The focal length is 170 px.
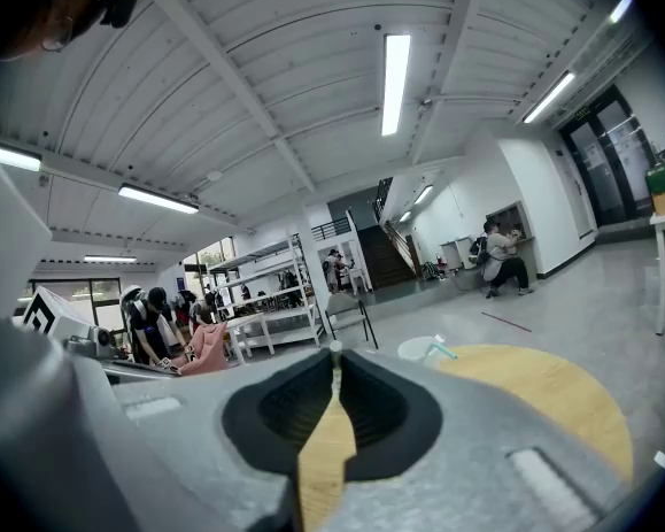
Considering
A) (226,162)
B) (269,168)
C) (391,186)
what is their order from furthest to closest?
(391,186) > (269,168) > (226,162)

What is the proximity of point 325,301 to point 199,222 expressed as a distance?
335.1cm

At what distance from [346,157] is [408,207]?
2.858m

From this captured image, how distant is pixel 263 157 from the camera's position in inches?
90.41

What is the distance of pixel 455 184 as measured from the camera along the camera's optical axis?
362.3cm

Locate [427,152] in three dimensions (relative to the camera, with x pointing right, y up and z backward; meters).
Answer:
(2.048, 2.450, -3.087)

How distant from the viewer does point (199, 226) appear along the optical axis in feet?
11.601

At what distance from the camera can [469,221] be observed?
3.563 m

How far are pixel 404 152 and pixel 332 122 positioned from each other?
1.822 metres

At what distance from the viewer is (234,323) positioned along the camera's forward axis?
2341mm

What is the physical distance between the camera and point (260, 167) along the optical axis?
248.0 cm

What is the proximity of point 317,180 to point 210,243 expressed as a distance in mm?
3136

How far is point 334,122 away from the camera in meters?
1.993

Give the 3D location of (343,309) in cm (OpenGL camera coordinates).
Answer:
(15.9, -60.5, -236.5)

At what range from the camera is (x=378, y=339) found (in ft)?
8.033

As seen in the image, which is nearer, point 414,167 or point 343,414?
point 343,414

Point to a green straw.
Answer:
(449, 353)

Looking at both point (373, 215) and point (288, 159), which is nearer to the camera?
point (288, 159)
